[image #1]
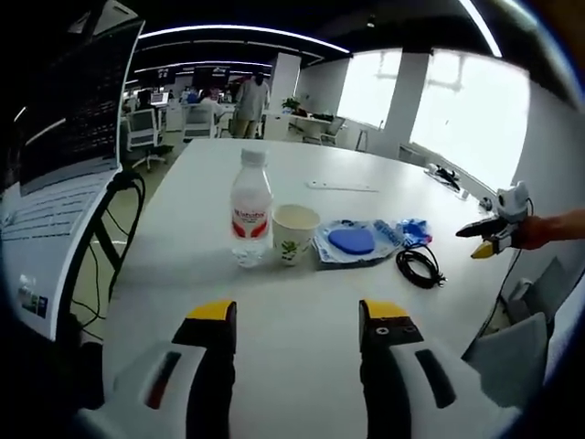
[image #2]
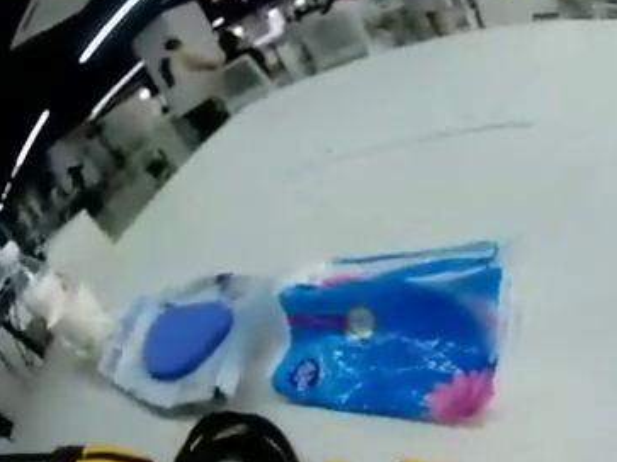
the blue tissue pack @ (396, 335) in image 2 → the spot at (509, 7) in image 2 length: 313.0 cm
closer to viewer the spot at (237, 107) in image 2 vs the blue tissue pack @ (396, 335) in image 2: The blue tissue pack @ (396, 335) in image 2
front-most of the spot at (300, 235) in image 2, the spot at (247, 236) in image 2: The spot at (300, 235) in image 2
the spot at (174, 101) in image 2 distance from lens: 299.5 cm
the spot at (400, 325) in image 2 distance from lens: 18.2 cm
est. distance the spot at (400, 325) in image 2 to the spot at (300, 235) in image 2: 15.9 cm
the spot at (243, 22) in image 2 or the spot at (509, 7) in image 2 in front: The spot at (509, 7) in image 2
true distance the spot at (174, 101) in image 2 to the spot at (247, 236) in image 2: 312.3 cm
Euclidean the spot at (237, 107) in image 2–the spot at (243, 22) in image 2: 108.2 cm
